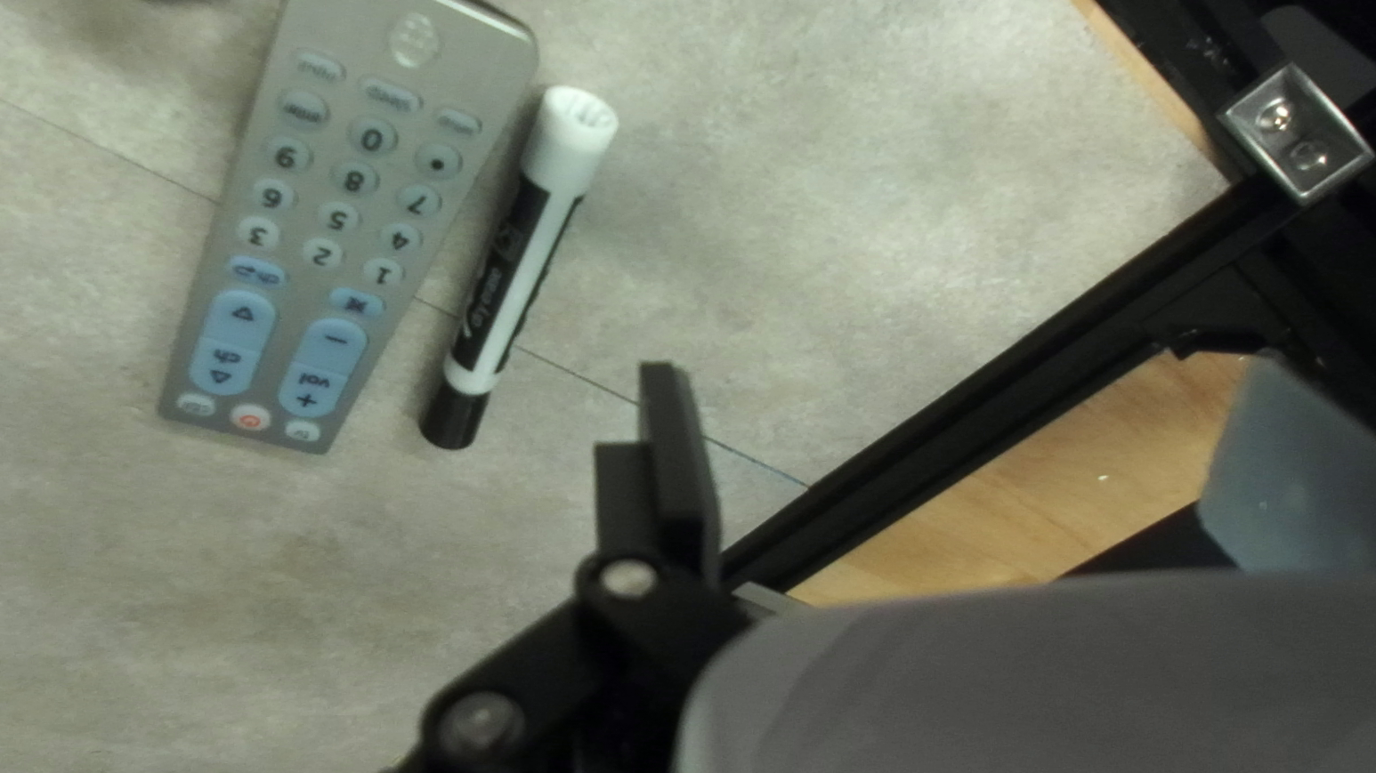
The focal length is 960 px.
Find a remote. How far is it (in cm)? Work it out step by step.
Pixel: (398, 66)
Opposite edges: (230, 171), (441, 239)
Span in pixels = sqrt((441 - 230)^2 + (239 - 171)^2) = 222 px
Physical span ≈ 4.7 cm
Distance = focal length * physical span / span in pixels = 960 * 4.7 / 222 = 20.3 cm
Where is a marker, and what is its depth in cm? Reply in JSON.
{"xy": [570, 140], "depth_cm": 21.7}
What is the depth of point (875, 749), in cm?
7.0
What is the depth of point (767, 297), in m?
0.281
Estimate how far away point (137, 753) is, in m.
0.455
